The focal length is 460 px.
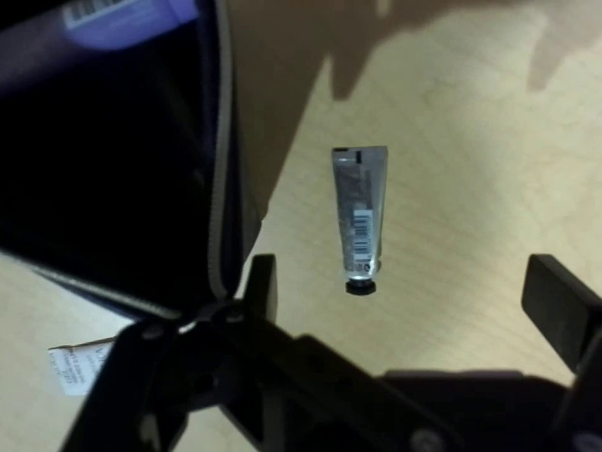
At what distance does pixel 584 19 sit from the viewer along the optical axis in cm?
22.4

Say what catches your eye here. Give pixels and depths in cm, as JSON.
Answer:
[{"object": "tube", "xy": [362, 214], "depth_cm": 24.5}]

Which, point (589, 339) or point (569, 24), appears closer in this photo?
point (589, 339)

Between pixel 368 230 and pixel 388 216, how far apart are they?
1.9 cm

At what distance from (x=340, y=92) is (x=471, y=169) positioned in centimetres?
8.3

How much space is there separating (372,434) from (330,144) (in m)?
0.187

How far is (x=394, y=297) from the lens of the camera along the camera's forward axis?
275 mm

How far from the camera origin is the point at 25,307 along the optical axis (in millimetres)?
271

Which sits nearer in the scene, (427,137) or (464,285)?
(427,137)

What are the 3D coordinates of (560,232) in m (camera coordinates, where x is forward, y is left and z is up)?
(0.263, -0.151, -0.004)

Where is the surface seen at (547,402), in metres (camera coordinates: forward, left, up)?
(0.087, -0.047, -0.034)

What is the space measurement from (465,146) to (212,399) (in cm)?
19.0

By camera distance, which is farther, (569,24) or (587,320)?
(569,24)

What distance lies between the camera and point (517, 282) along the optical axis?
274 mm

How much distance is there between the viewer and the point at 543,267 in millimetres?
145

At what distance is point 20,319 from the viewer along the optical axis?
274 mm

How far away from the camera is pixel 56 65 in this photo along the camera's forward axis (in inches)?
6.90

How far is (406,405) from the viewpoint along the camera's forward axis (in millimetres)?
76
